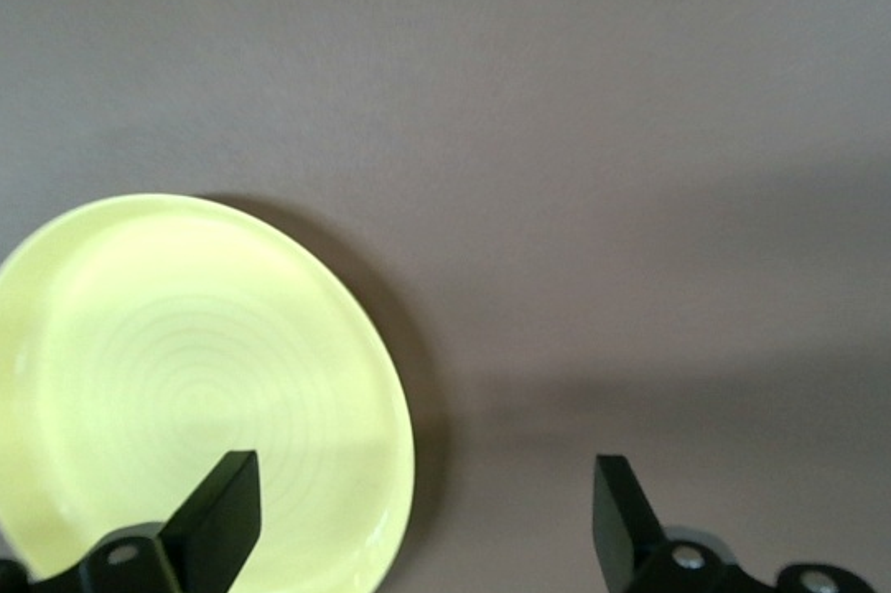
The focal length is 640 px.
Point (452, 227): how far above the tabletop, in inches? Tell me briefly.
Point (452, 227) is 0.0 inches above the tabletop.

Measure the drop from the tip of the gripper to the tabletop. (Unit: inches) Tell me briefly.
To bring its tips level with the tabletop, the hand must descend 2.8 inches.

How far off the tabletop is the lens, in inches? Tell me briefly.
The camera is 8.7 inches above the tabletop.

